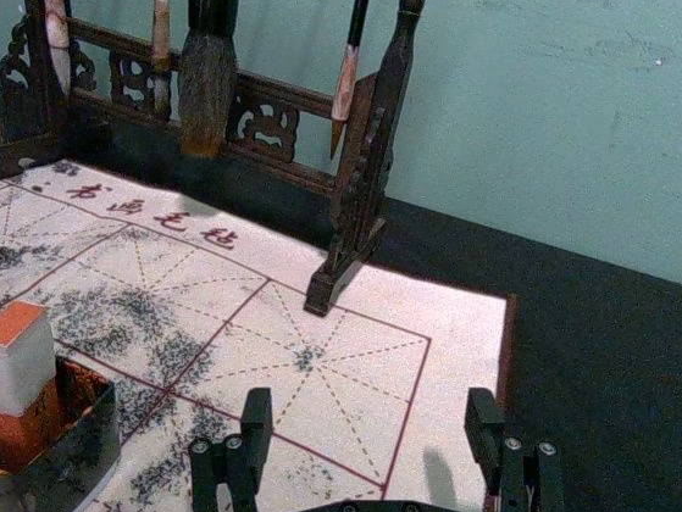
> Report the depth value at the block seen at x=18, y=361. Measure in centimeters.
It's roughly 12.8 cm from the lens.
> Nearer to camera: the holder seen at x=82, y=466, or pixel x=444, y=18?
Pretty sure it's the holder seen at x=82, y=466.
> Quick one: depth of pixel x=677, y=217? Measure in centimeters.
It's roughly 36.0 cm from the lens.
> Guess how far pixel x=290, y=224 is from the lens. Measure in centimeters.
That's 34.6 cm.
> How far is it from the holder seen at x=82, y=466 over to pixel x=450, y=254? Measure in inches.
It's about 10.5 in.
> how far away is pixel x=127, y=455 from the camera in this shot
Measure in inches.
Looks like 7.3 in.
